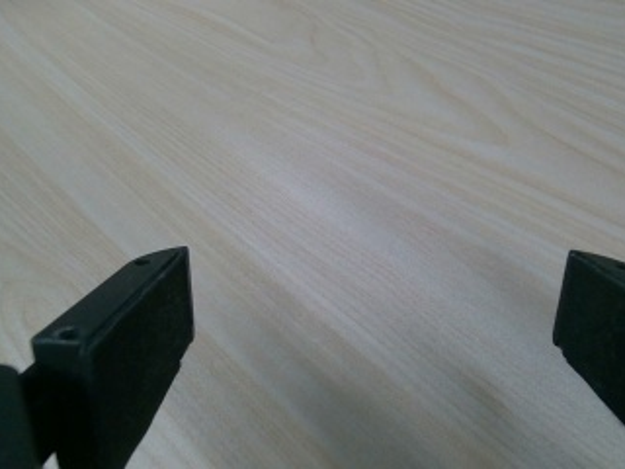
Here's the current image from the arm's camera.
point (391, 423) distance to camera - 12.1 centimeters
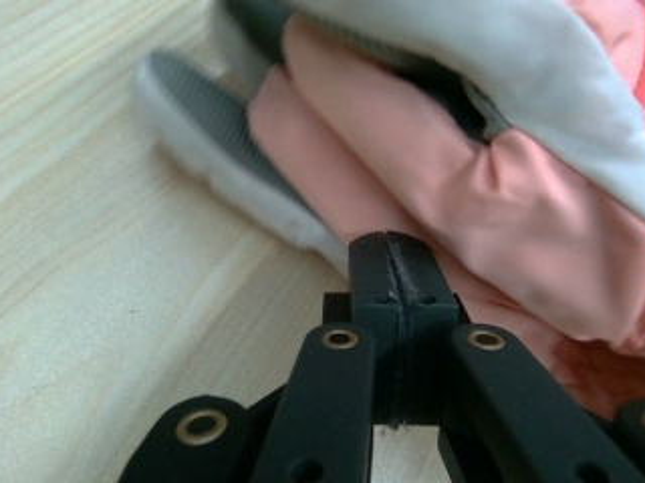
point (549, 292) distance to camera - 8.9 centimeters
